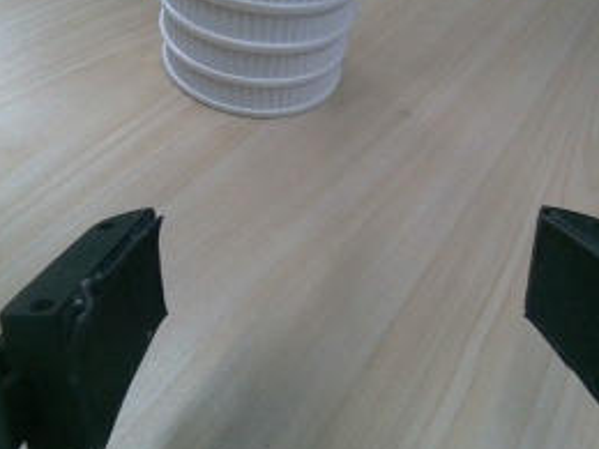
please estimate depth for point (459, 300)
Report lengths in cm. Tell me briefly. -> Approximately 16.2cm.
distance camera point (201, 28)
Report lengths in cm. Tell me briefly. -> The camera is 17.4cm from point (201, 28).
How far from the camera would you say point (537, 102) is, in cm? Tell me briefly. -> Point (537, 102) sits about 23.7cm away.
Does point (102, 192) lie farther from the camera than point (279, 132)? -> no
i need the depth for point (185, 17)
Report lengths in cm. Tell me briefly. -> Depth: 17.7cm.
